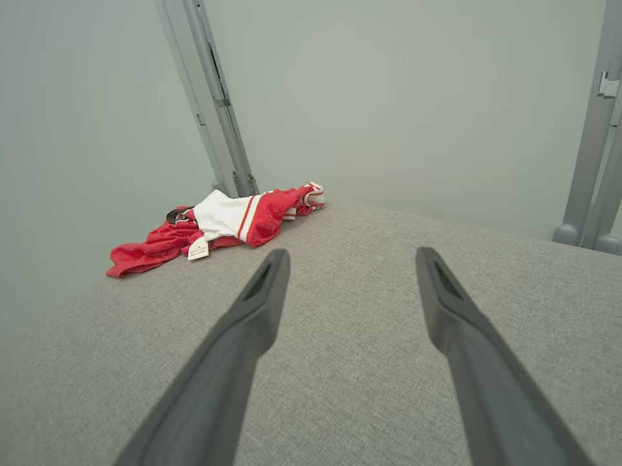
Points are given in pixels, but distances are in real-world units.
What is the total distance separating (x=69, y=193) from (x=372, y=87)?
2.653ft

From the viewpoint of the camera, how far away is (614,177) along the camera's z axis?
46.1 cm

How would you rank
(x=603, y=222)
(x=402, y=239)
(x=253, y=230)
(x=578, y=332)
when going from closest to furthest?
(x=578, y=332) < (x=402, y=239) < (x=253, y=230) < (x=603, y=222)

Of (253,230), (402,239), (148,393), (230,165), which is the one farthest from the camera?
(230,165)

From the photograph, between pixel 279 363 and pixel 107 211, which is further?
pixel 107 211

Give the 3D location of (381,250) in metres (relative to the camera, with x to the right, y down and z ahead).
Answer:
(0.080, 0.020, 0.355)

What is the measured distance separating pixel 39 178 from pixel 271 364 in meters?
0.88

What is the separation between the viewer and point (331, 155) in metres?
0.89

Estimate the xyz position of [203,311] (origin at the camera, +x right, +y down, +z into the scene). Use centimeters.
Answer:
(-10.6, 7.9, 32.8)

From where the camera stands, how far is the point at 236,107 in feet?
3.56

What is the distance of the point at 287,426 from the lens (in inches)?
8.13

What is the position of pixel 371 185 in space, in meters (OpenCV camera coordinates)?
(0.162, -0.126, 0.834)

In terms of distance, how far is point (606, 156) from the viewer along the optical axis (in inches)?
18.12

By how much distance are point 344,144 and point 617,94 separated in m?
0.55

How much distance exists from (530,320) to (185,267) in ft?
1.23

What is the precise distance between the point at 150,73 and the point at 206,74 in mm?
166

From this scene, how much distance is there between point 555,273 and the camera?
0.27 metres

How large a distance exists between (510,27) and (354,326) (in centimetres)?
54.4

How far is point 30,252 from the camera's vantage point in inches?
32.91

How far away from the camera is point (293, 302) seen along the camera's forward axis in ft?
1.01

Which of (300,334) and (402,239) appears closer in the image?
(300,334)

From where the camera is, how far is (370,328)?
256 millimetres

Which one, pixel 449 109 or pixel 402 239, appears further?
pixel 449 109
